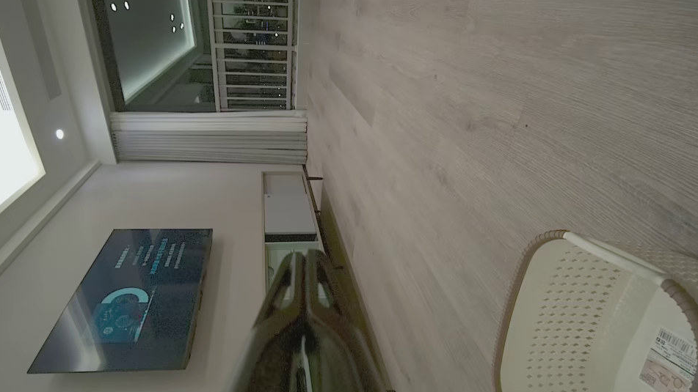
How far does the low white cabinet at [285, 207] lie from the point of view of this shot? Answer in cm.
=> 249.0 centimeters
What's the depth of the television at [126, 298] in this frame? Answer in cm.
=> 192.7 centimeters
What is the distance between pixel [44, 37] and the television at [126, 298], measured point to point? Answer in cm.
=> 312.8 centimeters
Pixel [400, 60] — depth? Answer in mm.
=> 1382 millimeters
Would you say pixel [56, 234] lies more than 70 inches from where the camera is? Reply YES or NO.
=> YES
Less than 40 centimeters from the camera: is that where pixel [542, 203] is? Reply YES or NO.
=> NO
